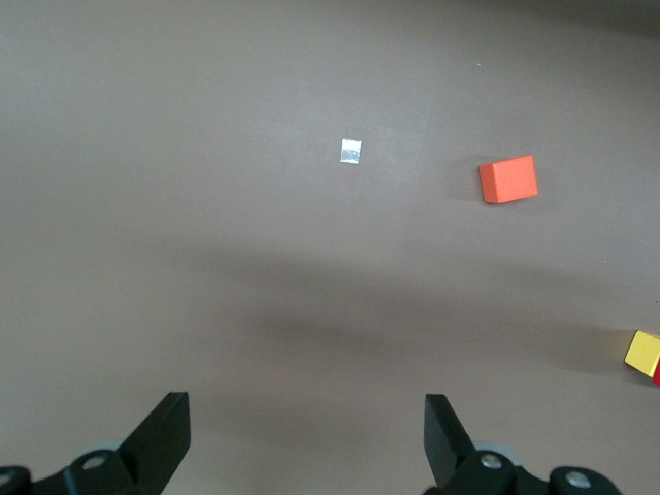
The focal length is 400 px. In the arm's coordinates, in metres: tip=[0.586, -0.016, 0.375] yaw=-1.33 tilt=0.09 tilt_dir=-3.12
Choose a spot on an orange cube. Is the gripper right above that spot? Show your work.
Orange cube: pixel (507, 179)
Going straight down, the gripper lands at: (330, 249)
Gap right in the picture ≈ 0.215 m
Gap up in the picture ≈ 0.088 m
Picture right, in the arm's axes = (cos(yaw), sin(yaw)) = (cos(-1.33), sin(-1.33)) = (0.238, -0.971)
Picture up, in the arm's axes = (-sin(yaw), cos(yaw)) = (0.971, 0.238)
Move = gap right × picture right + gap up × picture up = 0.215 × (0.238, -0.971) + 0.088 × (0.971, 0.238) = (0.137, -0.188) m
Target = tip + move = (0.586, -0.016) + (0.137, -0.188) = (0.723, -0.204) m
Distance to move = √(0.137² + (-0.188)²) = 0.233 m
Lined up (within 0.02 m)? 0.233 ≥ 0.02, so no
